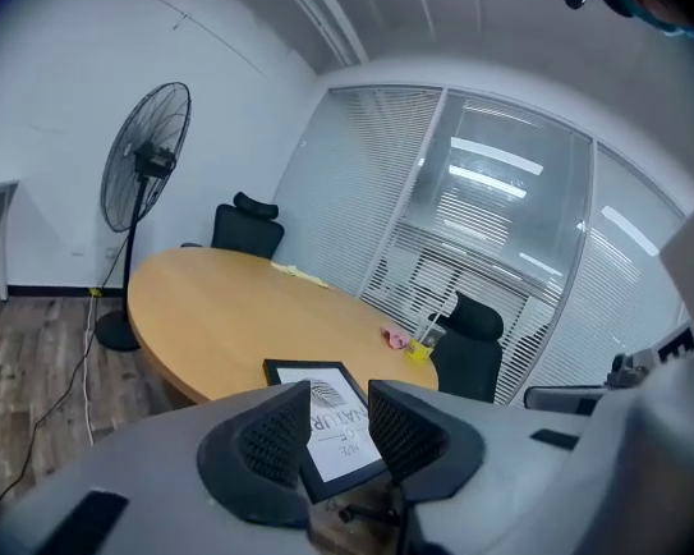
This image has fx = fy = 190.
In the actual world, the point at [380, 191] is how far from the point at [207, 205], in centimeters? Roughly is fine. About 130 cm apart.
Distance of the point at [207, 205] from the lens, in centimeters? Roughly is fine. Close to 127 cm.
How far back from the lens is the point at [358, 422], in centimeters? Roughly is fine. I'd estimate 23 cm.
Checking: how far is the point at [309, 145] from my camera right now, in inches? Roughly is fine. It's about 58 in away.
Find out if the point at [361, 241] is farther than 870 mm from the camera yes
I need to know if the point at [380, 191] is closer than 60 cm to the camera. no
